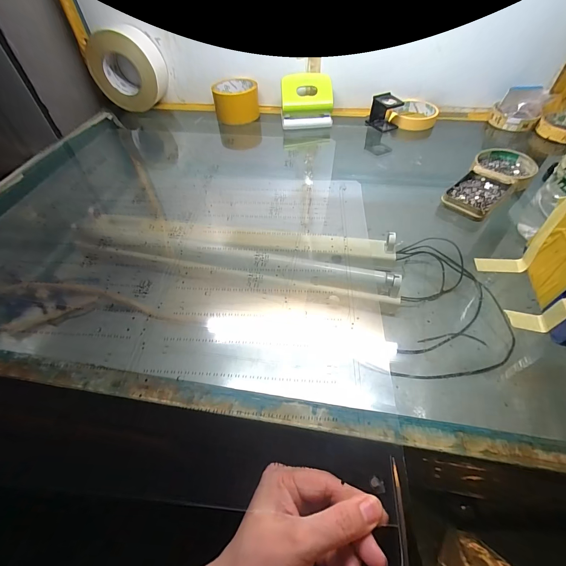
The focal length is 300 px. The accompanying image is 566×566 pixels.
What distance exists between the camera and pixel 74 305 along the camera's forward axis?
0.54 meters

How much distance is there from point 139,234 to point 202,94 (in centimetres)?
44.8

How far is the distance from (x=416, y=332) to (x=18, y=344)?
666mm

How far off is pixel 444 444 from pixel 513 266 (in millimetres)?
229

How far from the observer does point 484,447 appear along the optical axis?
232 millimetres

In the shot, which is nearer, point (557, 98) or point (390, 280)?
point (390, 280)

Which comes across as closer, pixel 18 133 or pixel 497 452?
pixel 497 452

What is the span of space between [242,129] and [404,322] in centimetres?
54.4

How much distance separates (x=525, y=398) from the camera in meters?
0.42

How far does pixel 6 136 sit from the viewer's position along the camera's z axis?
91.7 cm

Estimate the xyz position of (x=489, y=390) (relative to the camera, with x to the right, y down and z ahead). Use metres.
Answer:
(0.289, 0.151, 0.415)

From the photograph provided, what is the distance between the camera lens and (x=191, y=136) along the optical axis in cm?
72.5

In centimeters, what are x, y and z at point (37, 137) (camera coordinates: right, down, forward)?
(-73.7, -43.7, 89.3)

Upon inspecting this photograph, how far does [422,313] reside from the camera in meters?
0.51

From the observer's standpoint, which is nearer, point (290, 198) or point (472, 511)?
point (290, 198)

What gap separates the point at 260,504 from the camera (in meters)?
0.21

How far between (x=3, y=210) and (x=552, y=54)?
999 mm

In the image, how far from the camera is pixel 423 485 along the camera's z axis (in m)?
0.83

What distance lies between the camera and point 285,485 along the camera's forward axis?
217mm

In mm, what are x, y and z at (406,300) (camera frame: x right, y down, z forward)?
(218, 31, 525)

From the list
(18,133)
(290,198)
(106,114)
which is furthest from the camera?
(18,133)

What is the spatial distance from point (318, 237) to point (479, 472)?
86.4 centimetres

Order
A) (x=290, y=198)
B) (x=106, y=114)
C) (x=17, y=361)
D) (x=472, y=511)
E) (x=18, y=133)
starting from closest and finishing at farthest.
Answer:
(x=17, y=361), (x=290, y=198), (x=106, y=114), (x=472, y=511), (x=18, y=133)
